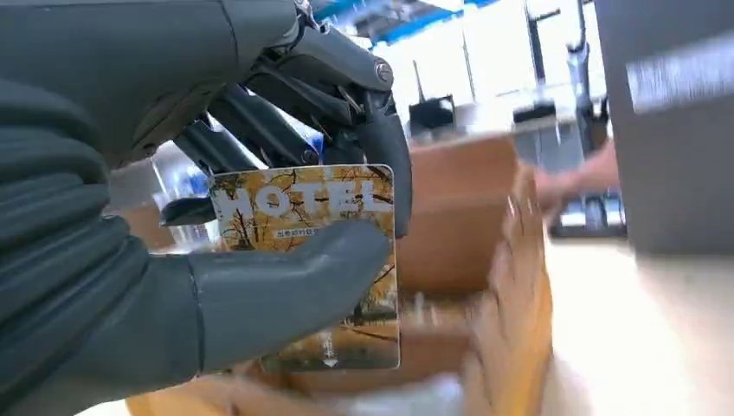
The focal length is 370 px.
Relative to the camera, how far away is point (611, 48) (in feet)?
0.823

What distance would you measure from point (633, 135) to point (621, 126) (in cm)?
1.0

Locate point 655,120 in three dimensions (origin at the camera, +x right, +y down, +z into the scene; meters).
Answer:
(0.192, -0.064, 0.253)

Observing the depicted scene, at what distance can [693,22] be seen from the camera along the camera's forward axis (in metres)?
0.225

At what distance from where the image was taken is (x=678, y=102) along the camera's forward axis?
24.3cm

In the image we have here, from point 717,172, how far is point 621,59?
0.099 meters

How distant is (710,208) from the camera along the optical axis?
259 millimetres

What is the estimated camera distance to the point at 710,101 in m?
0.234

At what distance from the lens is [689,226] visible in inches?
10.71

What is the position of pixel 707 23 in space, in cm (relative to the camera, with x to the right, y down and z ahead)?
(19.8, -11.4, 22.2)

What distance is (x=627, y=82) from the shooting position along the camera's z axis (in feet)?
0.831

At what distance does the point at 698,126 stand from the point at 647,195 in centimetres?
5.5

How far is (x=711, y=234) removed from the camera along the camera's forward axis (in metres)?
0.267

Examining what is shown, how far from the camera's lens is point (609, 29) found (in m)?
0.247

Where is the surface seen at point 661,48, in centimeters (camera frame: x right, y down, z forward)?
(18.3, -10.6, 23.7)
